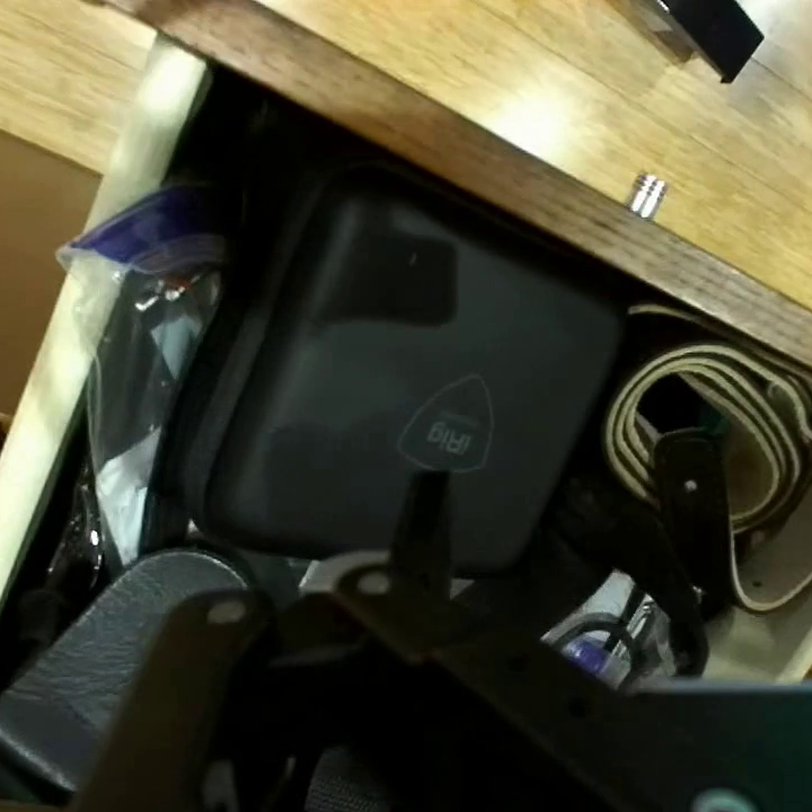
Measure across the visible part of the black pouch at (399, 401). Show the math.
Physical size ~ 12.1 cm
Opposite edges: (208, 326), (563, 467)
Size in the image = sqrt((563 - 208)**2 + (467 - 326)**2) = 382 px
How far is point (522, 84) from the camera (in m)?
1.131
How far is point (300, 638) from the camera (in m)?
0.112
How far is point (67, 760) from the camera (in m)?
0.252
